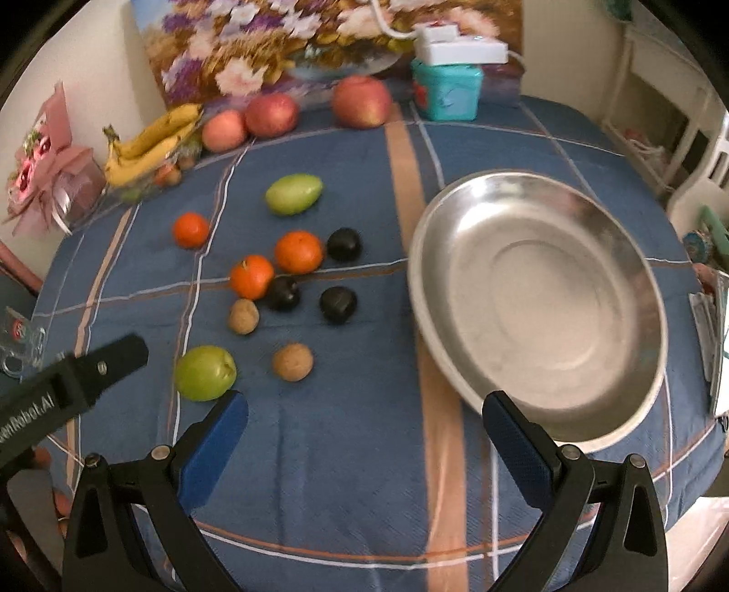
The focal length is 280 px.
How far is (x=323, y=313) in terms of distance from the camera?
0.635ft

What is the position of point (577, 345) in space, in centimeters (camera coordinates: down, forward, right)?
(2.5, 16.8, 16.5)

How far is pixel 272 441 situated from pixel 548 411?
189 millimetres

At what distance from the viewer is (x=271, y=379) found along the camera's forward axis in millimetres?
187

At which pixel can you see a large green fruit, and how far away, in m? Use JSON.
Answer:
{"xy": [206, 372], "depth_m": 0.165}

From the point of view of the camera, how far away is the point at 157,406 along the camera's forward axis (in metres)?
0.186

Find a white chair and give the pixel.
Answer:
(692, 199)

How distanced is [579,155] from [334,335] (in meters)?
0.409

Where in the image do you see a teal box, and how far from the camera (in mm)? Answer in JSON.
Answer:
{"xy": [447, 94], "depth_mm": 258}

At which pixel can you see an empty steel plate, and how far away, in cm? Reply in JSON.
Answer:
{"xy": [538, 310], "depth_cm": 18.4}

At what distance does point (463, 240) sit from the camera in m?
0.211

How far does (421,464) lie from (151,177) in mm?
479

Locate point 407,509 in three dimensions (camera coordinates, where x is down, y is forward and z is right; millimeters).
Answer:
(121, 141, 27)

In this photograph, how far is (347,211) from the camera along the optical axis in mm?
239

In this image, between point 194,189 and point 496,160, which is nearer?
point 496,160

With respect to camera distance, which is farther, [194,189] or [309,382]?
[194,189]

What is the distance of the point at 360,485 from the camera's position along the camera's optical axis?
0.495ft

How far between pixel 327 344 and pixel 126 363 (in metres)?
0.131

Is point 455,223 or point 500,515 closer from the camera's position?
point 500,515

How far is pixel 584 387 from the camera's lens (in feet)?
0.504

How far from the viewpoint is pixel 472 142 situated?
26.7cm
